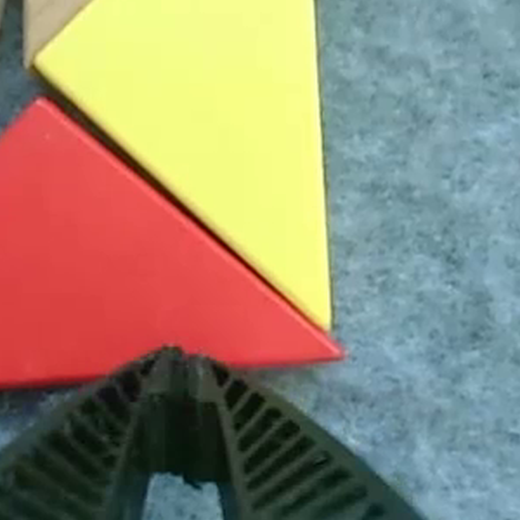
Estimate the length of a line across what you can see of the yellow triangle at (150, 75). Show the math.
True size ~ 4.6 cm
Edge pixels: (50, 81), (316, 67)
Size in the image = sqrt((316 - 50)**2 + (81 - 67)**2) = 266 px
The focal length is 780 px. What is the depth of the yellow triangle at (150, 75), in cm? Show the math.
Depth = focal length * true size / size in the image = 780 * 4.6 / 266 = 13.5 cm
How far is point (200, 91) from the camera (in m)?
0.133
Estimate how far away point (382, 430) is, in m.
0.134
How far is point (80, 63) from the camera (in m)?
0.133
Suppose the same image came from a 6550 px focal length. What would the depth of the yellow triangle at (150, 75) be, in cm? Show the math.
Depth = focal length * true size / size in the image = 6550 * 4.6 / 266 = 113.3 cm
